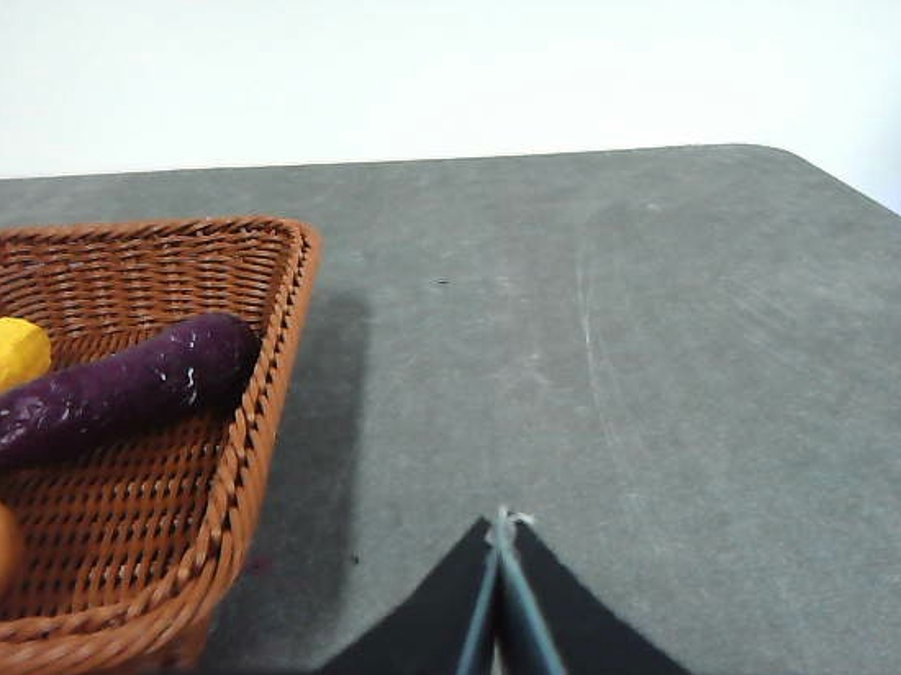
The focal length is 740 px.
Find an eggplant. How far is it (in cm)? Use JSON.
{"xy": [194, 367], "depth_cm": 31.2}
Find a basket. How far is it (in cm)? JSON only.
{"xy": [140, 528], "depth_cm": 28.1}
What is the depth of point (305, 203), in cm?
60.5
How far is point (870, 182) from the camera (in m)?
0.789
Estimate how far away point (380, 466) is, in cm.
32.9
